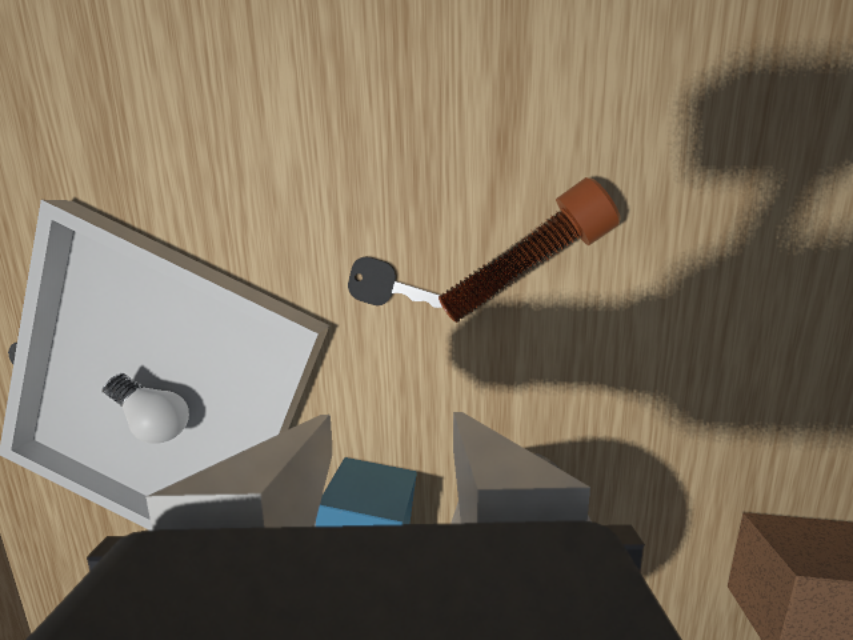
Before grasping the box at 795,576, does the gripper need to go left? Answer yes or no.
No.
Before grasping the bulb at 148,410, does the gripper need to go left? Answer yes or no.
Yes.
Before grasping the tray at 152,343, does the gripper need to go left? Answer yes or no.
Yes.
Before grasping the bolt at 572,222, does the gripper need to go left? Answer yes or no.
No.
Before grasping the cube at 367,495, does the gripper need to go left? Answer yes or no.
Yes.
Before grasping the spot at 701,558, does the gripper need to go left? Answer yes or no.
No.
